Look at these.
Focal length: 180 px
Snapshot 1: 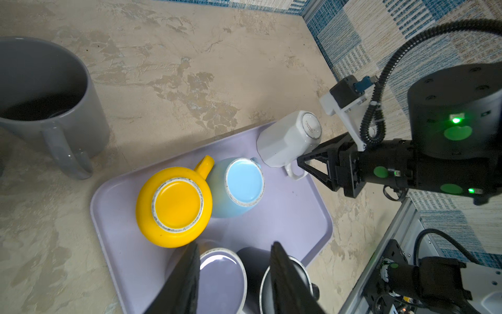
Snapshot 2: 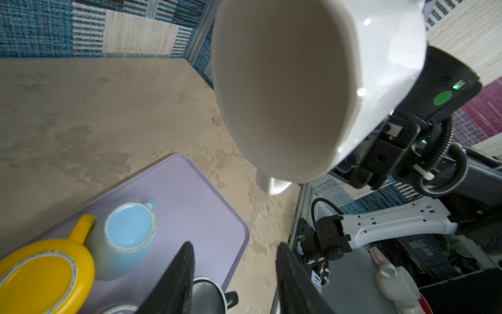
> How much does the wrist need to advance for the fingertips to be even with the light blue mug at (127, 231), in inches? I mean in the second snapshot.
3.6
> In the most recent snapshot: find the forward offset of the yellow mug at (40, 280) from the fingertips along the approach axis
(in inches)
1.4
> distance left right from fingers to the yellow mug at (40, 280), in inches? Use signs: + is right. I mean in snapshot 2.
-7.1
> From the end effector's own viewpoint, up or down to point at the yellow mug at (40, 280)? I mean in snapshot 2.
down
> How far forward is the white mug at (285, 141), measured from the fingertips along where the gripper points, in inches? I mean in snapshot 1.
8.8
